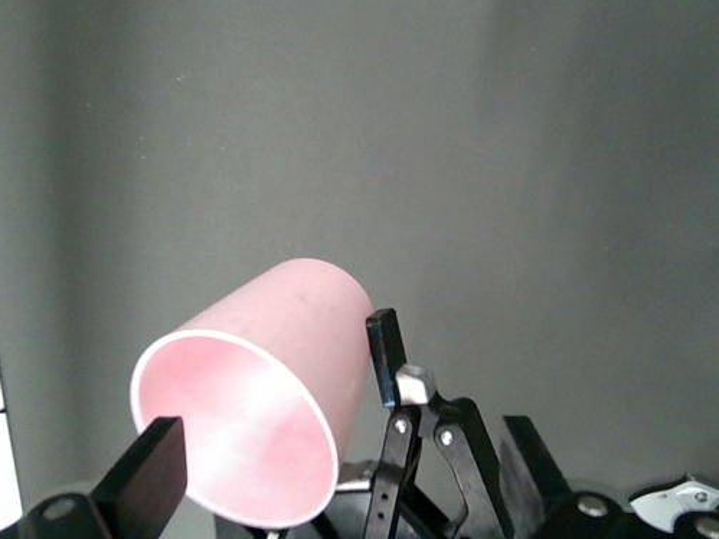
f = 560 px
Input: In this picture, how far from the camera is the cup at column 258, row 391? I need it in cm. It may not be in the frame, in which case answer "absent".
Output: Depth: 24.2 cm.
